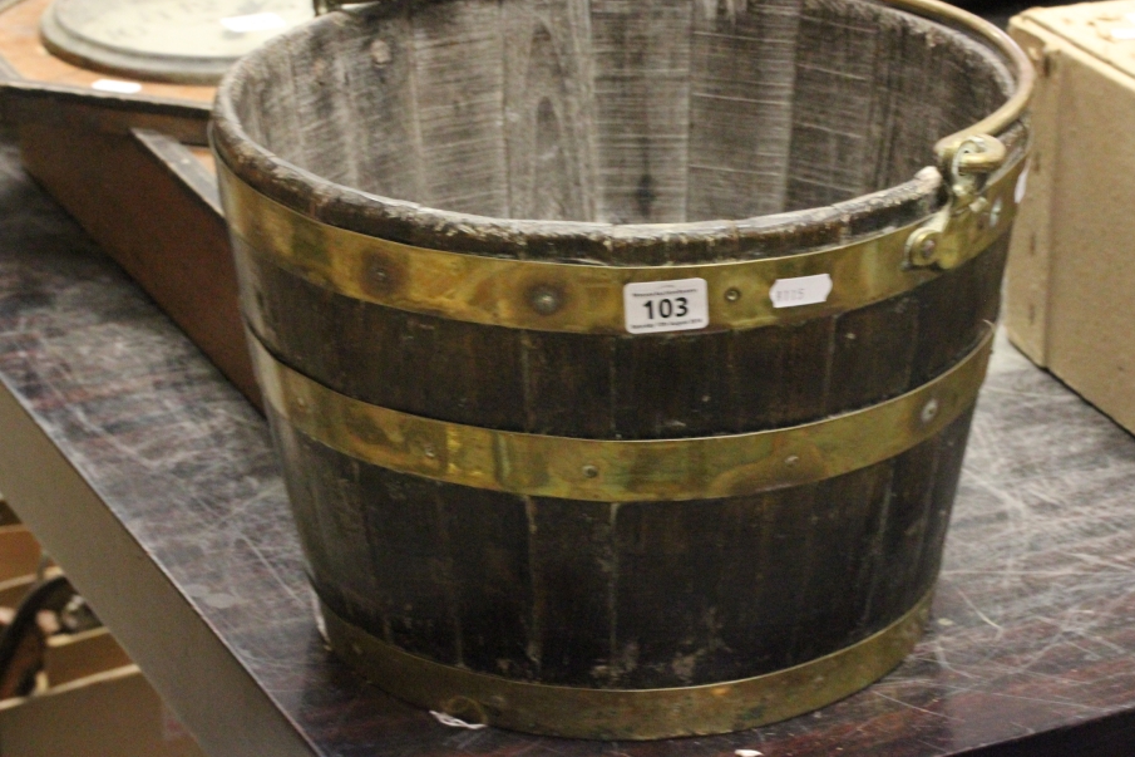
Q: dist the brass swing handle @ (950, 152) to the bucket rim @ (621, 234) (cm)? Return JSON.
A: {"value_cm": 14.9}
